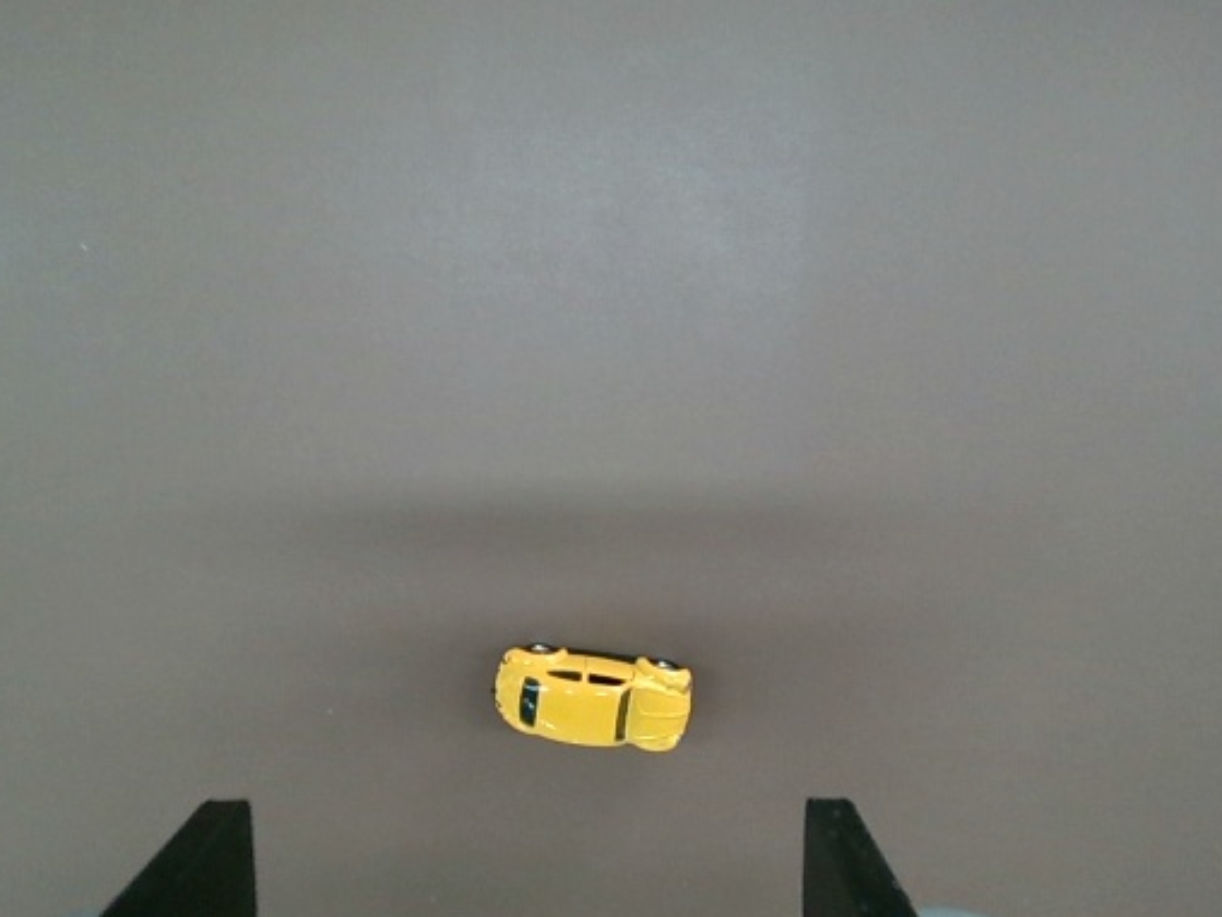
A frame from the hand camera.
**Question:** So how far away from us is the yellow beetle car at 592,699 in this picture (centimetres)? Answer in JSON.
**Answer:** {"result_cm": 48.4}

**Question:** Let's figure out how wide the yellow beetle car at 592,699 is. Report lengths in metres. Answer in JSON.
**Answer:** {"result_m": 0.049}

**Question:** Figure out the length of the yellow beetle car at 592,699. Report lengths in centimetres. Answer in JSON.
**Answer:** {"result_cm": 10.8}

